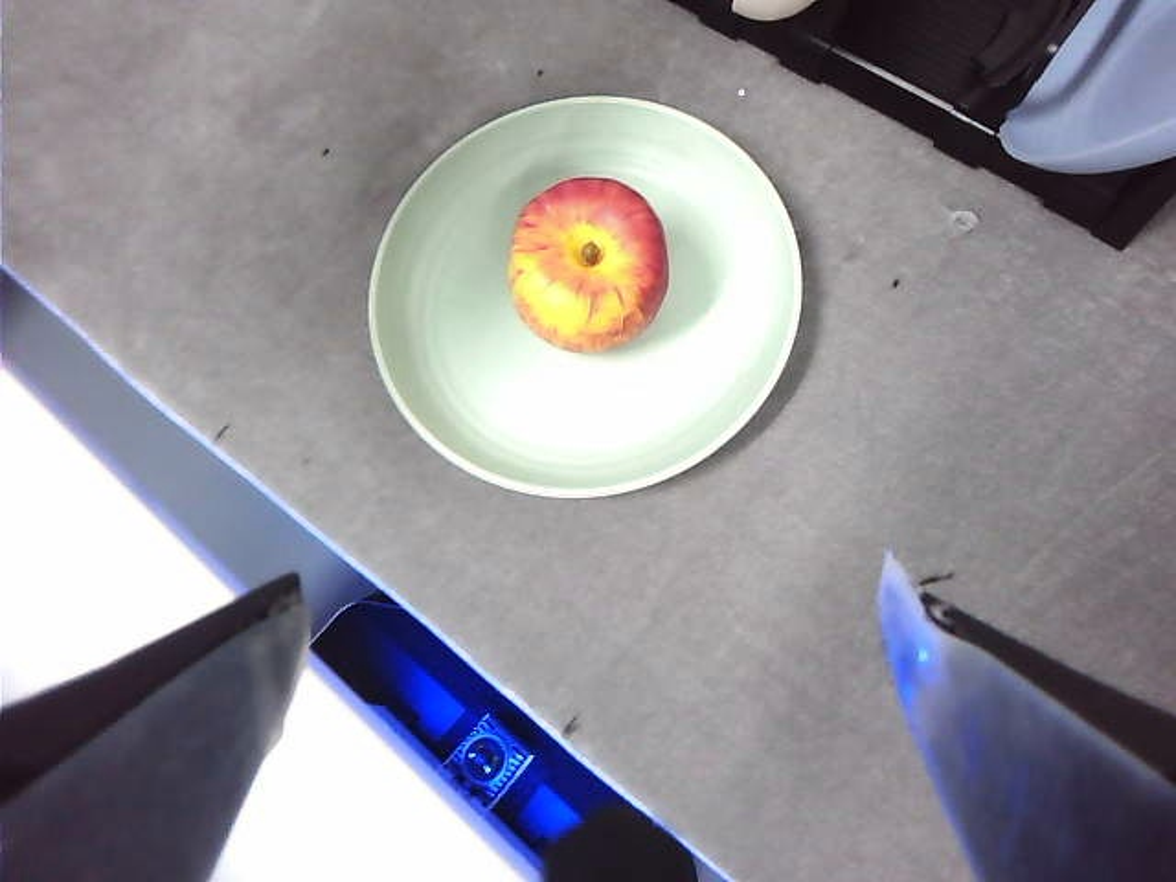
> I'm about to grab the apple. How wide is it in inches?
About 2.6 inches, judging by the image.
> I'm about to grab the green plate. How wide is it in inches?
About 7.9 inches, judging by the image.
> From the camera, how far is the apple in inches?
Around 13.6 inches.
